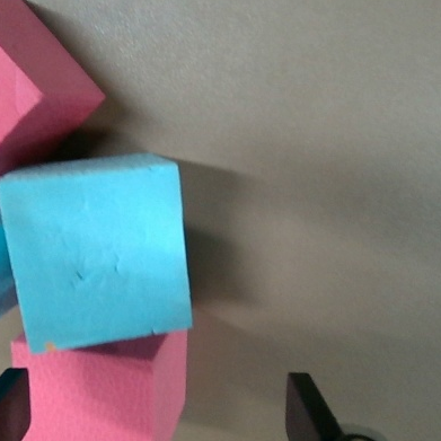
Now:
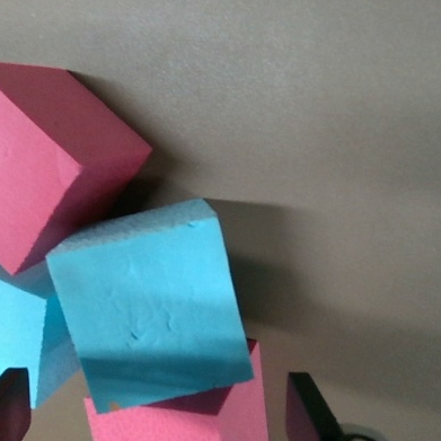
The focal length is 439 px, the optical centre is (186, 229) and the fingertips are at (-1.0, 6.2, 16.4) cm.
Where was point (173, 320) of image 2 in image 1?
[121, 263]
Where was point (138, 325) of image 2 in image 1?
[85, 264]
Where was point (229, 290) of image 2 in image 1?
[180, 239]
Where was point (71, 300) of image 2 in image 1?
[18, 232]
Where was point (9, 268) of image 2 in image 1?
out of view
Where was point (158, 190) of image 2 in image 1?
[105, 140]
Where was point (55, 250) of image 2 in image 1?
[5, 178]
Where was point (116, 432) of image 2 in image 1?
[42, 378]
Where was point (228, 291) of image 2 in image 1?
[178, 240]
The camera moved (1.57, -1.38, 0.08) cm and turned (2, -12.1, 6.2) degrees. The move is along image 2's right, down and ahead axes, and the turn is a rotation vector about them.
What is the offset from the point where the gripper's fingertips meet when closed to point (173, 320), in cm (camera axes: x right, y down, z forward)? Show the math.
In image 1: (121, 263)
Lens distortion: small
Without the rotation = (121, 263) rotated by (-2, 12.1, -6.2) degrees = (219, 280)
Parallax in x = 219 − 173 = 46 px
Pixels from centre = 219 − 186 = 33 px
Depth = (focal length × move right − pixels from centre × move ahead) / parallax = (439 × 1.57 − 33 × 0.08) / 46 = (689.23 − 2.64) / 46 = 686.59 / 46 = 14.9 cm
Right of the camera = (x − centre x) × depth / focal length = (173 − 186) × 14.9 / 439 = -0.4 cm
Down from the camera = (y − centre y) × depth / focal length = (320 − 229) × 14.9 / 439 = 3.1 cm
Offset = (right, down, depth) − fingertips = (-0.4, 3.1, 14.9) − (-1.0, 6.2, 16.4) = (0.6, -3.1, -1.5) cm
Is that point where the fingertips would close? no
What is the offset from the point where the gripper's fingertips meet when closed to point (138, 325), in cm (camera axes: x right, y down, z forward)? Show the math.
In image 1: (85, 264)
Lens distortion: small
Without the rotation = (85, 264) rotated by (-2, 12.1, -6.2) degrees = (184, 284)
Parallax in x = 184 − 138 = 46 px
Pixels from centre = 184 − 186 = -2 px
Depth = (focal length × move right − pixels from centre × move ahead) / parallax = (439 × 1.57 − (-2) × 0.08) / 46 = (689.23 − (-0.16)) / 46 = 689.39 / 46 = 15.0 cm
Right of the camera = (x − centre x) × depth / focal length = (138 − 186) × 15.0 / 439 = -1.6 cm
Down from the camera = (y − centre y) × depth / focal length = (325 − 229) × 15.0 / 439 = 3.3 cm
Offset = (right, down, depth) − fingertips = (-1.6, 3.3, 15.0) − (-1.0, 6.2, 16.4) = (-0.6, -2.9, -1.4) cm
Is that point where the fingertips would close? no
